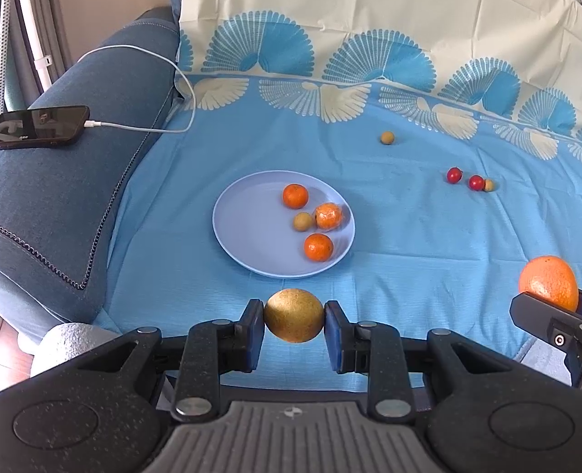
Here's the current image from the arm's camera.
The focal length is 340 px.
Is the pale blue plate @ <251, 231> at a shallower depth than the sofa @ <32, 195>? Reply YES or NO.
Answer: NO.
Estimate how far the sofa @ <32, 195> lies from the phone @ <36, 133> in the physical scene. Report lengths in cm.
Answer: 9.6
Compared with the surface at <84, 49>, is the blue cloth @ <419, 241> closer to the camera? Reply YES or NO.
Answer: YES.
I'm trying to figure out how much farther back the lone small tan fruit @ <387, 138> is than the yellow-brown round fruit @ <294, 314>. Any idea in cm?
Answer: 50.1
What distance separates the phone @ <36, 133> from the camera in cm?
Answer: 32.7
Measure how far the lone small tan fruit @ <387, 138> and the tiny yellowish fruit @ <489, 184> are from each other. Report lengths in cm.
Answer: 22.4
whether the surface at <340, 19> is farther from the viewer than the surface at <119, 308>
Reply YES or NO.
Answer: YES.
